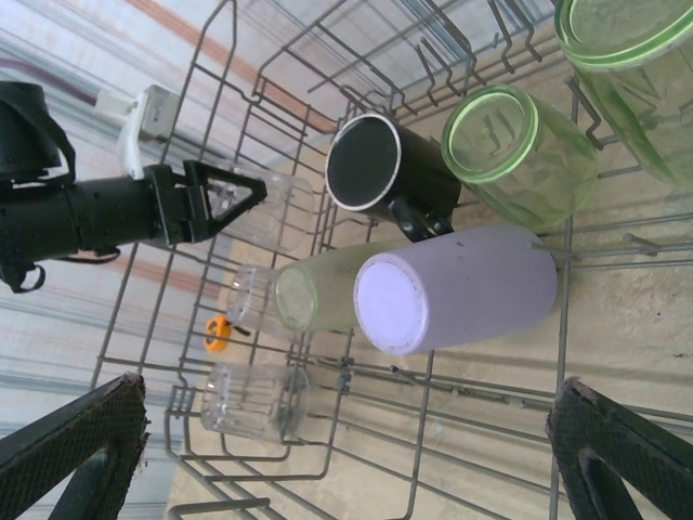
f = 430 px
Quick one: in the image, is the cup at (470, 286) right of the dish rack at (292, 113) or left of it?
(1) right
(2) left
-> 1
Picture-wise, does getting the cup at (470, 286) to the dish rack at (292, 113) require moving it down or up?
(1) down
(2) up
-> 2
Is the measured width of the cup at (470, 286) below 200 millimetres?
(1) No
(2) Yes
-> 2
